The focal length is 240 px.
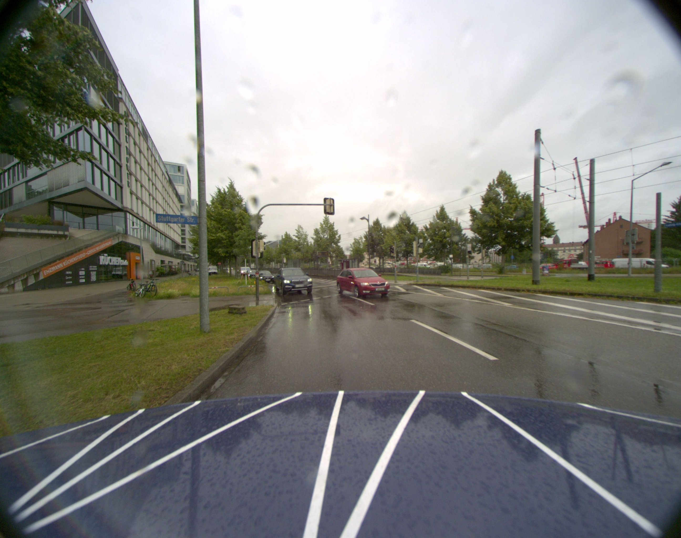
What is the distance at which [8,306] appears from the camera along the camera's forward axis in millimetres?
11261

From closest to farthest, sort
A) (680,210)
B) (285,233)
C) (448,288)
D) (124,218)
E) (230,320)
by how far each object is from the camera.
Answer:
1. (230,320)
2. (448,288)
3. (124,218)
4. (285,233)
5. (680,210)

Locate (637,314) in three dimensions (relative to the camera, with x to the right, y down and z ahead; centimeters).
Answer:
(824, 119, 667)

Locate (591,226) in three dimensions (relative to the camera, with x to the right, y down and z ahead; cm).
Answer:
(1787, -323, 1711)

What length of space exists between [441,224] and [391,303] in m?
36.6

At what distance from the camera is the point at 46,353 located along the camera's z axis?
5056mm

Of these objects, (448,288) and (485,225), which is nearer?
(448,288)

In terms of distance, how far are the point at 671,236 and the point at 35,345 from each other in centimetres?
11153

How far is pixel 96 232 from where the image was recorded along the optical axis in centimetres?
2935

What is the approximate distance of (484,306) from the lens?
858cm

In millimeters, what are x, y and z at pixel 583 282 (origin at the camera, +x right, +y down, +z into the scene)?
(17264, 738, 17113)

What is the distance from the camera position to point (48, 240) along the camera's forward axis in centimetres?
2368

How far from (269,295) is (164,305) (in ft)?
17.5

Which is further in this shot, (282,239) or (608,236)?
(608,236)

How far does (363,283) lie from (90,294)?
1869 centimetres

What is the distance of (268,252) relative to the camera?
220 feet

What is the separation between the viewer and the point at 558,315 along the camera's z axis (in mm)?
6815

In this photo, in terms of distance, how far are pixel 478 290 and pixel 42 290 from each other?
101 ft

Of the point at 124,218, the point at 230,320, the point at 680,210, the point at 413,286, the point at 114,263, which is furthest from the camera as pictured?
the point at 680,210

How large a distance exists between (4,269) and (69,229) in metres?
11.4

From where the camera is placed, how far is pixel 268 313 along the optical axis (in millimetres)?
8730

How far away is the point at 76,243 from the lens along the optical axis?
24.4 metres

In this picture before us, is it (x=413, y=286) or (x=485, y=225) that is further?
(x=485, y=225)
